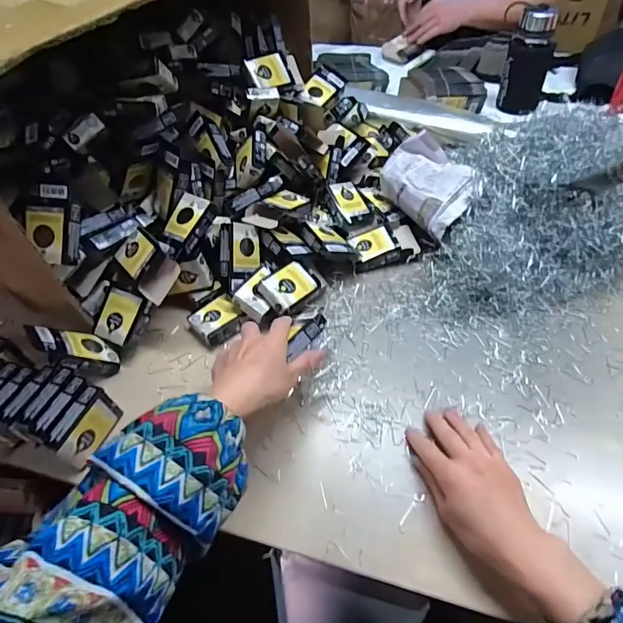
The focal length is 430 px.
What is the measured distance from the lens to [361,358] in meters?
0.526

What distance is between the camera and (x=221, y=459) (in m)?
0.314

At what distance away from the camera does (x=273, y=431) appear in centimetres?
46.8

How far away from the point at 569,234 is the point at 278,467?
46.5 cm

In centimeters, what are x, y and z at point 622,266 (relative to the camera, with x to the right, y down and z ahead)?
(39.9, -5.7, 53.6)

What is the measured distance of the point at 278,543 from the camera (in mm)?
393

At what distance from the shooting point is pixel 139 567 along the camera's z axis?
27.2 centimetres

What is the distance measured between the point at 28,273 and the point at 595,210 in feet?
2.519

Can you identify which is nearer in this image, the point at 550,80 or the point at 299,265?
the point at 299,265

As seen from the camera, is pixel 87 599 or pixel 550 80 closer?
pixel 87 599

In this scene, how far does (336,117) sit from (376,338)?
0.403 m

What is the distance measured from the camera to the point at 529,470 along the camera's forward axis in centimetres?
41.9

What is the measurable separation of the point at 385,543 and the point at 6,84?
0.623m

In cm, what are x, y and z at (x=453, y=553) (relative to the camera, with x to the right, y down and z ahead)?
(13.0, 22.1, 37.9)

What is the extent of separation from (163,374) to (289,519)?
24.0cm

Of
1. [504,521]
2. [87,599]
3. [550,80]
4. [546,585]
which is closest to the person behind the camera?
[87,599]

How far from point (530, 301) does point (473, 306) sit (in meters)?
0.076

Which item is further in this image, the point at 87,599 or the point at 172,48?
the point at 172,48

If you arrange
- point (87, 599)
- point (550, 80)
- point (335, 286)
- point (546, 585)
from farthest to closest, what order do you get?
1. point (550, 80)
2. point (335, 286)
3. point (546, 585)
4. point (87, 599)

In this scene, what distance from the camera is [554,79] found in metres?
0.956

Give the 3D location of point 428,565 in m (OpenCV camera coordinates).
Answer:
(0.106, 0.229, 0.376)

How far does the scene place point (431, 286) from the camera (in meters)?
0.574

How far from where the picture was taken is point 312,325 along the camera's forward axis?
1.568ft
